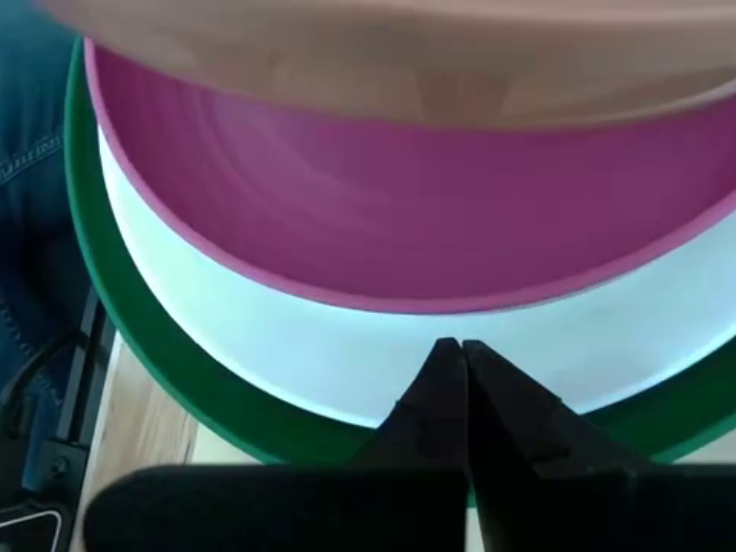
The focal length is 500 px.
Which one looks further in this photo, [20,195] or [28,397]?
[20,195]

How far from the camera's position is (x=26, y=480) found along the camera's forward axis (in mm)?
211

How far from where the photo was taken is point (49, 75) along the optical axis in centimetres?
47.1

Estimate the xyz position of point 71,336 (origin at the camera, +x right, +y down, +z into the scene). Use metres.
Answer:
(-0.132, 0.027, 0.236)

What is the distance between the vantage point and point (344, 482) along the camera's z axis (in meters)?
0.04

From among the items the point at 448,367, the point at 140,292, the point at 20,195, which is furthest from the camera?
the point at 20,195

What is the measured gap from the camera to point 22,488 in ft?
0.68

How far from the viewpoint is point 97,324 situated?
0.770 feet

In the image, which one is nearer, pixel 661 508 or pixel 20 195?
pixel 661 508

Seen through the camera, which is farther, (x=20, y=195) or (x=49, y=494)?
(x=20, y=195)

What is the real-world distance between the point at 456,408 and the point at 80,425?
0.21 m

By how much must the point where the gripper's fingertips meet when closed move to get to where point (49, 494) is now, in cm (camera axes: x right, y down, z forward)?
(-15.3, 7.1, 11.1)

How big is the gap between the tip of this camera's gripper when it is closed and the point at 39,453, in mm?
202

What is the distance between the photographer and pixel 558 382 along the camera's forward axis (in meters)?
0.13

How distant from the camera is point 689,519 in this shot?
33mm

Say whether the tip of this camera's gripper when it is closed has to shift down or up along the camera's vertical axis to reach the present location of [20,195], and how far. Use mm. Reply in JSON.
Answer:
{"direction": "up", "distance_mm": 104}

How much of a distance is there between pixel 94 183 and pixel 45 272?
52.5 centimetres

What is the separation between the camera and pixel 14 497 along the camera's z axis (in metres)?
0.20

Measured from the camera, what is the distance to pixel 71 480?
0.730 feet

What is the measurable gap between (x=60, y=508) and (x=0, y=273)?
1.483ft

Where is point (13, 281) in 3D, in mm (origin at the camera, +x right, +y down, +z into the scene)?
(-380, 6, 576)

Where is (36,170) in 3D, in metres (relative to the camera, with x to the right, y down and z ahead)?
(-0.334, -0.106, 0.539)

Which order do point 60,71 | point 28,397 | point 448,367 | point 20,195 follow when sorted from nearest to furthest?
point 448,367
point 28,397
point 60,71
point 20,195

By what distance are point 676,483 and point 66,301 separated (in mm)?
687

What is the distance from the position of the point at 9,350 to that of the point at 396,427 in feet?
1.91

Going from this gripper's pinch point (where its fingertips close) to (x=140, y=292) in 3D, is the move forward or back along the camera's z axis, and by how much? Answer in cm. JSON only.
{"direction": "forward", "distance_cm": 6.6}

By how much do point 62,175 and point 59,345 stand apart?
0.38m
